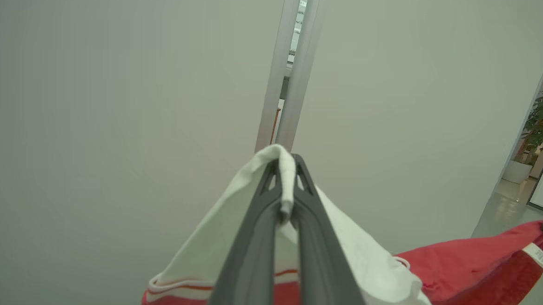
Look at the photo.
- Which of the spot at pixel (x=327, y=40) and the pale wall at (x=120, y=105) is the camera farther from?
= spot at pixel (x=327, y=40)
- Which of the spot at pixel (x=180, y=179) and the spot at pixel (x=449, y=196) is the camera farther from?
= spot at pixel (x=449, y=196)
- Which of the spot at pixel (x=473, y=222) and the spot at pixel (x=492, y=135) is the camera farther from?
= spot at pixel (x=473, y=222)
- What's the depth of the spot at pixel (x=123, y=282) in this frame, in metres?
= 0.446
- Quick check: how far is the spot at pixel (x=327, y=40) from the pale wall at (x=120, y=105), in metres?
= 0.396
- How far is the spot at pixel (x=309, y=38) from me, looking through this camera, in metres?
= 0.440
